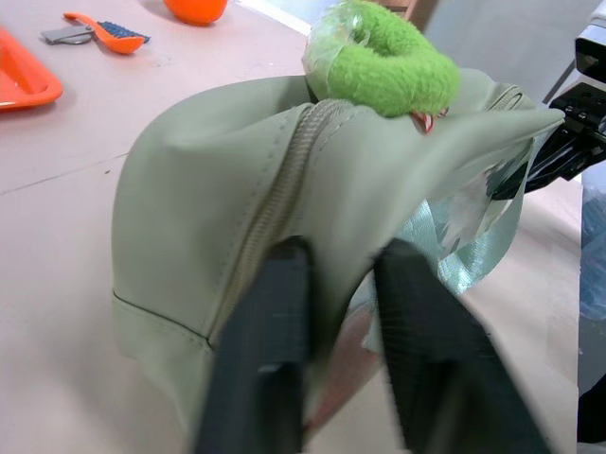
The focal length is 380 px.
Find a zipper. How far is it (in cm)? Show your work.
Position in the image: (263, 232)
Opposite edges: (223, 295), (334, 99)
Size in pixels = sqrt((334 - 223)^2 + (295 - 99)^2) = 225 px
Actual size ≈ 6.6 cm
Distance = focal length * actual size / size in pixels = 380 * 6.6 / 225 = 11.1 cm
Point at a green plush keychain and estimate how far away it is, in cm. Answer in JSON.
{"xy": [366, 57], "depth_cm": 11.2}
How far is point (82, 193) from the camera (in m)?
0.261
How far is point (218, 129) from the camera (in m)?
0.116
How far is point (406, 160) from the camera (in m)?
0.096
